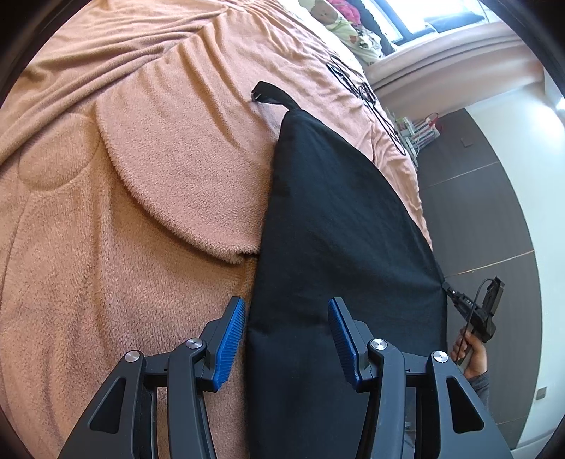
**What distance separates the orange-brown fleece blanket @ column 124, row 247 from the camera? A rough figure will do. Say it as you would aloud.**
Nine centimetres

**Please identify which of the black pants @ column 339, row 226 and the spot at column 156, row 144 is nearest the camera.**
The spot at column 156, row 144

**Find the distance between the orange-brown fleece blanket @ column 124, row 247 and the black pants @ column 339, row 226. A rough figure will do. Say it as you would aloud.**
Sixteen centimetres

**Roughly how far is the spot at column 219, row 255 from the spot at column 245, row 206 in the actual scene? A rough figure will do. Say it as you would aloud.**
Four centimetres

